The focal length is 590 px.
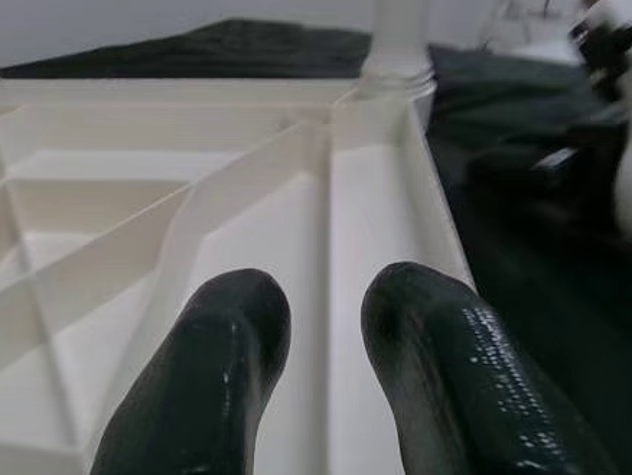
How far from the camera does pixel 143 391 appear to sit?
0.064 m

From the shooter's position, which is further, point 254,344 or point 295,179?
point 295,179

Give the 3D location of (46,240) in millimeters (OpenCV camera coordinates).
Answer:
(-135, 1, 280)

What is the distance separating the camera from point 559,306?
0.278 meters

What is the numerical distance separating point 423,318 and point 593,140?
258mm

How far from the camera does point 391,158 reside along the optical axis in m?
0.328

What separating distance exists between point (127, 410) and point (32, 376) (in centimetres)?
16.1

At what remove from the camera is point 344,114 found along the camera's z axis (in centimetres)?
33.5

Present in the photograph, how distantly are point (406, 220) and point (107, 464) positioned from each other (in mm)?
226

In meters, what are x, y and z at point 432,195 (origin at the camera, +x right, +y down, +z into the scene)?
(0.053, -0.019, 0.275)

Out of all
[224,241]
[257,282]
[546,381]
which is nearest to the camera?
[546,381]

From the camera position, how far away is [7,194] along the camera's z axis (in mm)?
287

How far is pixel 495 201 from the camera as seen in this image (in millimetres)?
350

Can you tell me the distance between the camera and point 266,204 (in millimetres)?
295

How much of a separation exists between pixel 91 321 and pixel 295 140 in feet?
0.491

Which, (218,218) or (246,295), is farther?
(218,218)

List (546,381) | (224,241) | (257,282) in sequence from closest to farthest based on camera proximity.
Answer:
(546,381)
(257,282)
(224,241)

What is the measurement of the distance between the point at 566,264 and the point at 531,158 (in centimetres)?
6.3

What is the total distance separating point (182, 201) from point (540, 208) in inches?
8.19

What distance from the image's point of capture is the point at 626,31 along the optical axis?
25.4cm

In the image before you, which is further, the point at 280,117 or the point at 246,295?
the point at 280,117

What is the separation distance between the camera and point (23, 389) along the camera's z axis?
7.62 inches

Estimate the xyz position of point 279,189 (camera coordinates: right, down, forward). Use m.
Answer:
(-0.020, -0.025, 0.308)
